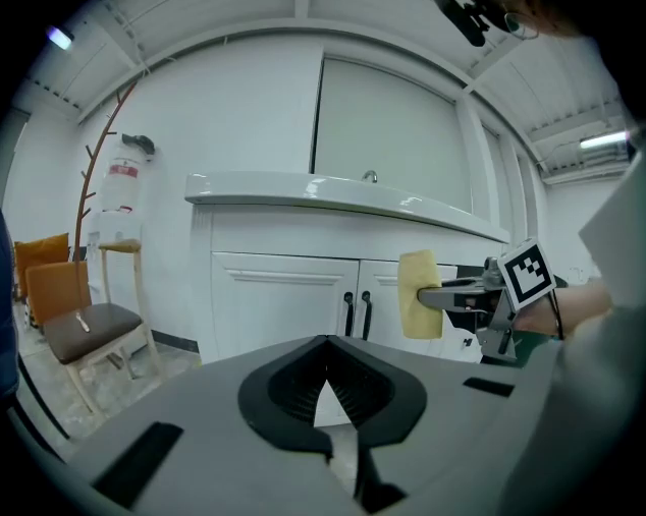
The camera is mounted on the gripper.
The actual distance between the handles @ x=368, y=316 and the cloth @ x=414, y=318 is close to 9.1 centimetres.
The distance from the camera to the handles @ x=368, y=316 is 29.0 centimetres.
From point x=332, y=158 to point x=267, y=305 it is 96.8 centimetres.
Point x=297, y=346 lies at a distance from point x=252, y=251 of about 22.4 centimetres.
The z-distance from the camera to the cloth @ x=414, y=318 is 22.6 centimetres.
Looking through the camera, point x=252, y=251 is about 27.0 centimetres away.
